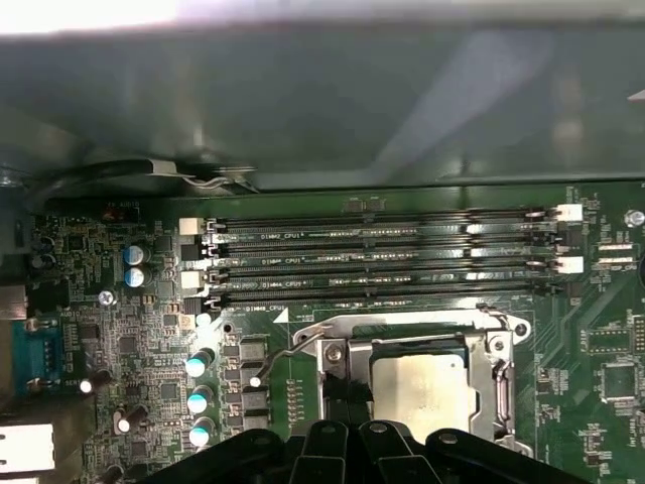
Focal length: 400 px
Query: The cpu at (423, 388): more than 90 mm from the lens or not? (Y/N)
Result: Y
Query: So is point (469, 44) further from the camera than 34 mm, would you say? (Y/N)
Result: Y
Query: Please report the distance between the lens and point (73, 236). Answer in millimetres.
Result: 169
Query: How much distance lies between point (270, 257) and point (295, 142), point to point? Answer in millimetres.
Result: 74
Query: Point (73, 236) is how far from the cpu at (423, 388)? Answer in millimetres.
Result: 162
